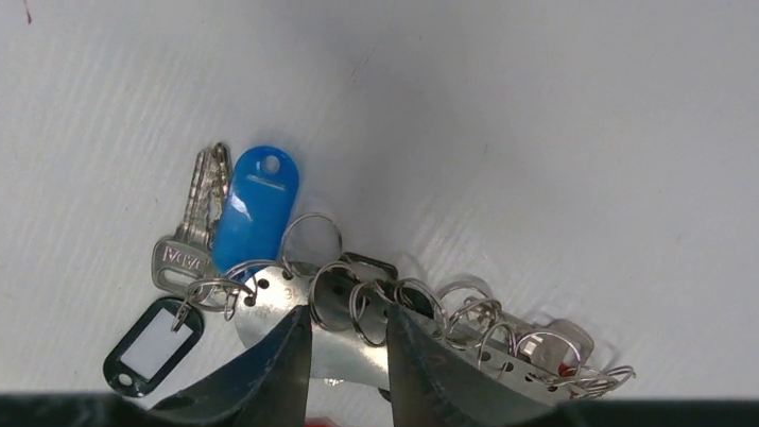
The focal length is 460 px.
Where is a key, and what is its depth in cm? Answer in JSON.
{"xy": [180, 254], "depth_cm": 16.9}
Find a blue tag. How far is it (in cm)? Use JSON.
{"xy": [259, 202], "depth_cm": 15.9}
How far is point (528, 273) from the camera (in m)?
0.173
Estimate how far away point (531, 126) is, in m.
0.159
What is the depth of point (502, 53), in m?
0.153
